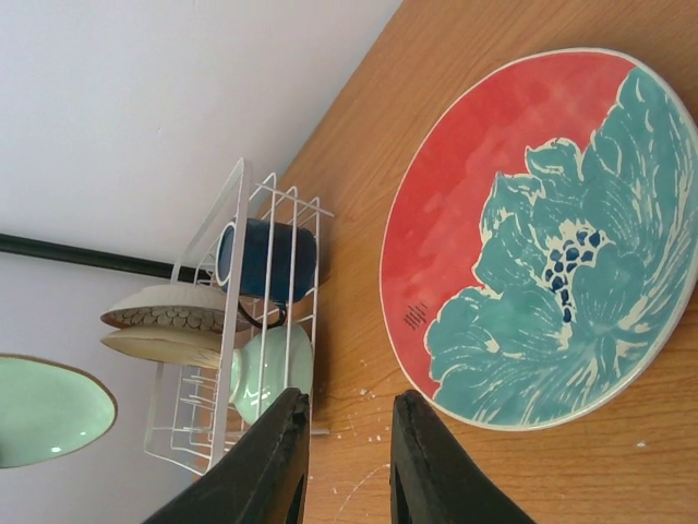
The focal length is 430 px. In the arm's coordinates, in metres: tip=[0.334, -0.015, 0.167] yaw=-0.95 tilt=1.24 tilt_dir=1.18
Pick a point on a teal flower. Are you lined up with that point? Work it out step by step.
Teal flower: pixel (587, 234)
Spot straight below the gripper: (691, 429)
Offset right in the picture ≈ -0.013 m
Offset up in the picture ≈ 0.092 m
Picture right, in the arm's axes = (cos(yaw), sin(yaw)) = (cos(-0.95), sin(-0.95)) = (0.582, -0.813)
Picture up, in the arm's axes = (-sin(yaw), cos(yaw)) = (0.813, 0.582)
Move = offset right × picture right + offset up × picture up = -0.013 × (0.582, -0.813) + 0.092 × (0.813, 0.582) = (0.067, 0.064) m
New position = tip + move = (0.334, -0.015) + (0.067, 0.064) = (0.401, 0.049) m
Distance to move = √(0.067² + 0.064²) = 0.093 m
Lined up (within 0.02 m)? 0.093 ≥ 0.02, so no
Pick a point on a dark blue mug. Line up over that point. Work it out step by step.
Dark blue mug: pixel (253, 278)
Spot straight below the gripper: (691, 429)
Offset right in the picture ≈ -0.308 m
Offset up in the picture ≈ 0.160 m
Picture right, in the arm's axes = (cos(yaw), sin(yaw)) = (cos(-0.95), sin(-0.95)) = (0.582, -0.813)
Picture up, in the arm's axes = (-sin(yaw), cos(yaw)) = (0.813, 0.582)
Move = offset right × picture right + offset up × picture up = -0.308 × (0.582, -0.813) + 0.160 × (0.813, 0.582) = (-0.049, 0.344) m
New position = tip + move = (0.334, -0.015) + (-0.049, 0.344) = (0.285, 0.329) m
Distance to move = √((-0.049)² + 0.344²) = 0.347 m
Lined up before the move (within 0.02 m)? 0.347 ≥ 0.02, so no
